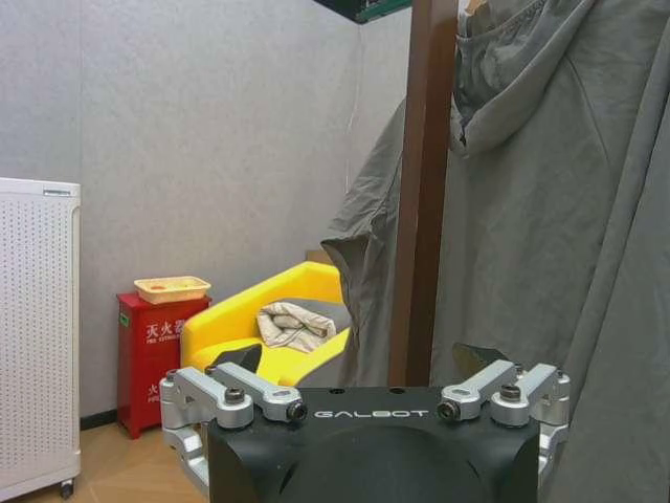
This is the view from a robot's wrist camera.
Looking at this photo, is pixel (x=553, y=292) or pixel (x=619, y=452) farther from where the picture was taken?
pixel (x=553, y=292)

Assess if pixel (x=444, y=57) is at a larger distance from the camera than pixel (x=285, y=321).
no

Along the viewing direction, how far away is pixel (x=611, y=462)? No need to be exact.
31 centimetres

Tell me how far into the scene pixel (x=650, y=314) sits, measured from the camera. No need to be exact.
31 centimetres

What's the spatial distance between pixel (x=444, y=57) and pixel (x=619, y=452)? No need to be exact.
40 centimetres

